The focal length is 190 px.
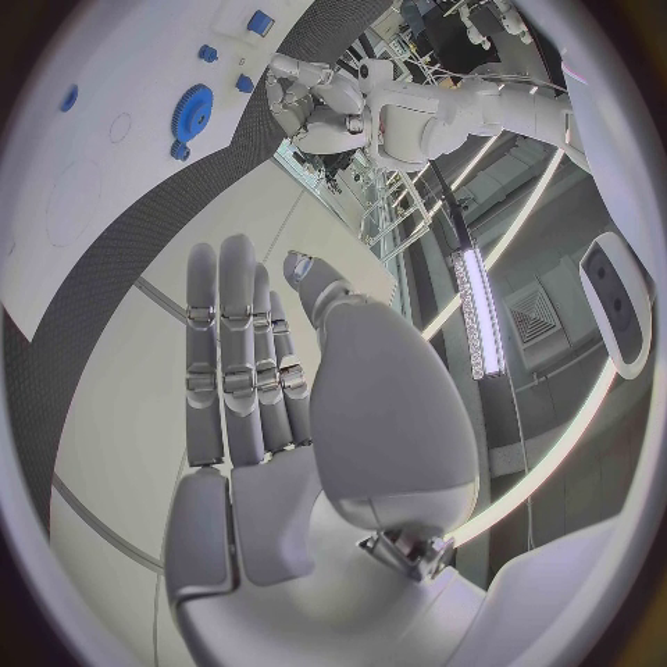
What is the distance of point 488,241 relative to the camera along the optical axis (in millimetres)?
2166

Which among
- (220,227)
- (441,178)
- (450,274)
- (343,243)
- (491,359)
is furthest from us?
(450,274)

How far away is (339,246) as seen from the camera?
131.9 centimetres

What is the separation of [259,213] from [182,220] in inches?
35.64

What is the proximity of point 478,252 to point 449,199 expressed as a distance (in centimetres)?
21.3

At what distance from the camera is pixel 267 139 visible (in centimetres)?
41.3

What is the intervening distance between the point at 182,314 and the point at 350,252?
3.723ft

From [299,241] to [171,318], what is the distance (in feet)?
2.834

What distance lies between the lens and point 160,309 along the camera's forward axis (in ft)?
2.018

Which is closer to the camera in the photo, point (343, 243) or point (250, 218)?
point (250, 218)

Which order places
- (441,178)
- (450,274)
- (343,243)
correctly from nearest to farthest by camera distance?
(441,178) < (343,243) < (450,274)

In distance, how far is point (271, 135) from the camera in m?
0.416

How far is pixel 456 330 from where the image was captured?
206.3 centimetres

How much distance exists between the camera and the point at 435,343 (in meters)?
2.272

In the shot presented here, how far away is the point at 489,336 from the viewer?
47.5 centimetres

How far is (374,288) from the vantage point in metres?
1.444

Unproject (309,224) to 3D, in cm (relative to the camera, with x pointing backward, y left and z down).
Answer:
(-122.4, 12.5, -60.9)

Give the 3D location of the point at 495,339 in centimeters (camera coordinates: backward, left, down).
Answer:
(-45.9, -53.9, 1.6)

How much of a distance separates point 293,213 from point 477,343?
1198mm

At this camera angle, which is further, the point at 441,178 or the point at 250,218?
the point at 250,218

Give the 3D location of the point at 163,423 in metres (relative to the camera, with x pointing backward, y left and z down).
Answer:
(-0.682, 0.811, 0.356)

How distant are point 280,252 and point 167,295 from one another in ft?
2.318

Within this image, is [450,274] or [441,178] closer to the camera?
[441,178]
